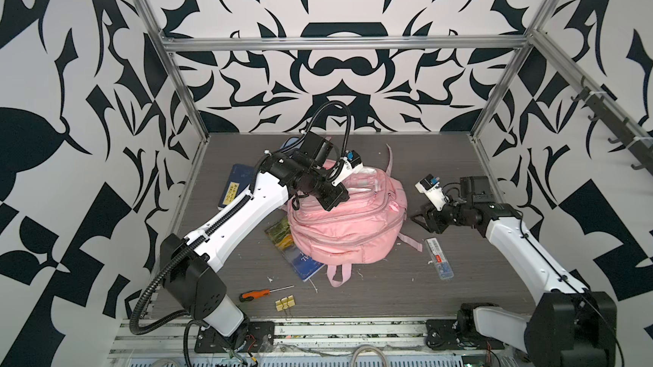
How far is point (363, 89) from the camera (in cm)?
112.8
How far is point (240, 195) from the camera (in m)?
0.50
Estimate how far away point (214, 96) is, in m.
1.14
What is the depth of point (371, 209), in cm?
76.5
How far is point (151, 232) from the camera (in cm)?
92.4
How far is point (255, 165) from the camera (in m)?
0.55
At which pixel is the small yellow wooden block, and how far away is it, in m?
(282, 304), 0.788 m
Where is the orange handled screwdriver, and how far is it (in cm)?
(245, 296), 79.8 cm
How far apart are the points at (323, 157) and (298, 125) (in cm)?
67.2
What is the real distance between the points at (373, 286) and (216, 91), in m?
0.91
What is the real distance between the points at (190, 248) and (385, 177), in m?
0.74
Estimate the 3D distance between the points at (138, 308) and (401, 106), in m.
1.07
